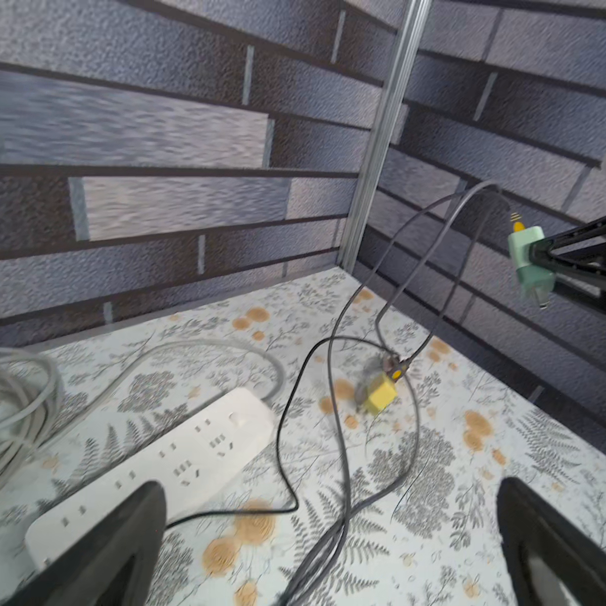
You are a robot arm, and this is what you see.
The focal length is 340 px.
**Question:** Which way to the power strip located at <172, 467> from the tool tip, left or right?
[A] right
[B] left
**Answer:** [B] left

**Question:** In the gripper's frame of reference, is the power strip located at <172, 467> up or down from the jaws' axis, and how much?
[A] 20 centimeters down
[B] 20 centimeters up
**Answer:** [A] 20 centimeters down

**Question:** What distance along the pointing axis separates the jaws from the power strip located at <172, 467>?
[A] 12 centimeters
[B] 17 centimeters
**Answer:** [B] 17 centimeters

